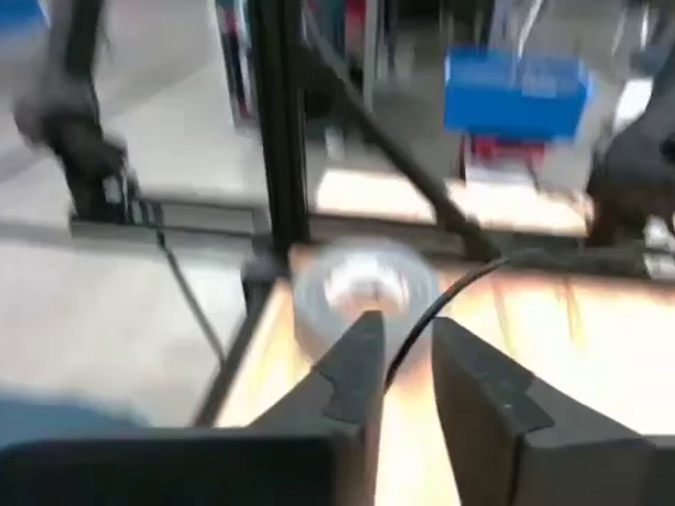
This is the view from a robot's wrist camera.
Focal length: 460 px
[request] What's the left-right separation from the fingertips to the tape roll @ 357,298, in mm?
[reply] 19 to the left
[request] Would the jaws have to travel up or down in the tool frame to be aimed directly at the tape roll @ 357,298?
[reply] down
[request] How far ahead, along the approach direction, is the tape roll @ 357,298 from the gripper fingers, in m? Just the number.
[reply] 0.306
